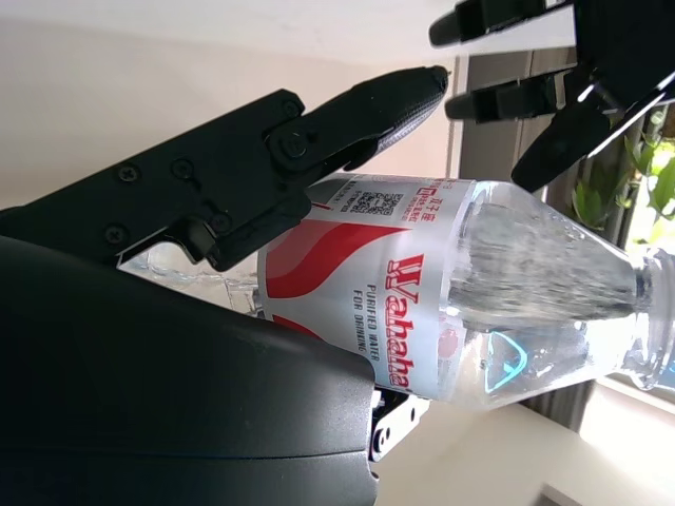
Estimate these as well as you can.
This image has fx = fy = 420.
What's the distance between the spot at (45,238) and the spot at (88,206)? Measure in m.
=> 0.008 metres
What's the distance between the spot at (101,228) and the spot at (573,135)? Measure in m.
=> 0.198 metres
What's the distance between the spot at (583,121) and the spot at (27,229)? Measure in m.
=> 0.209 metres
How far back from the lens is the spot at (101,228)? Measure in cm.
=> 6.8 centimetres
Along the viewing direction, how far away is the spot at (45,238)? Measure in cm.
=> 6.5 centimetres
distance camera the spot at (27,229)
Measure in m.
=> 0.063 metres
